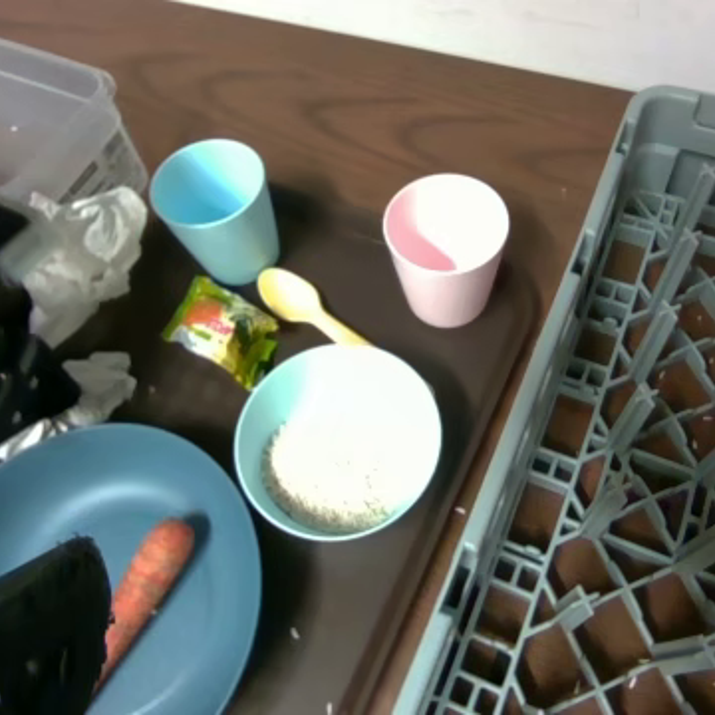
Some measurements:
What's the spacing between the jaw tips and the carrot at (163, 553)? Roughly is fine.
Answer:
about 32 cm
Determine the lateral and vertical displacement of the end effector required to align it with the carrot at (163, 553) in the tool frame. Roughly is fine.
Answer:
14 cm left; 19 cm down
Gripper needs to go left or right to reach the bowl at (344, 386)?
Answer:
left
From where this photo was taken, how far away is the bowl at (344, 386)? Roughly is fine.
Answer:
about 41 cm
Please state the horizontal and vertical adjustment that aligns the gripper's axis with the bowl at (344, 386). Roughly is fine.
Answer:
4 cm left; 12 cm down
